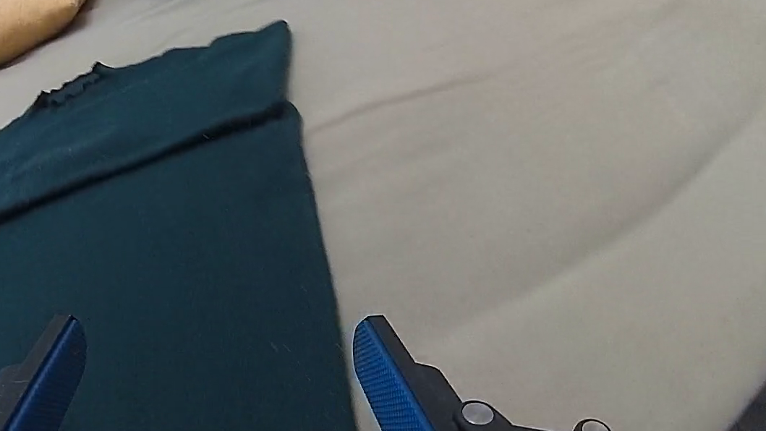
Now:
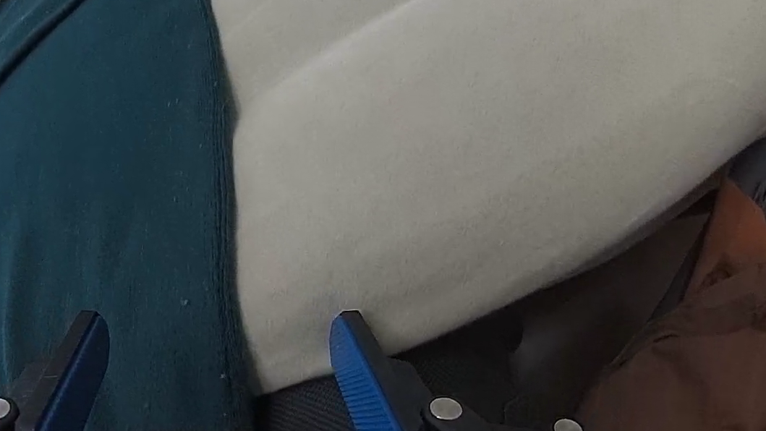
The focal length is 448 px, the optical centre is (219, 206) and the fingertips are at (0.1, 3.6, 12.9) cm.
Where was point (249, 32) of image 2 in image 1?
[367, 291]
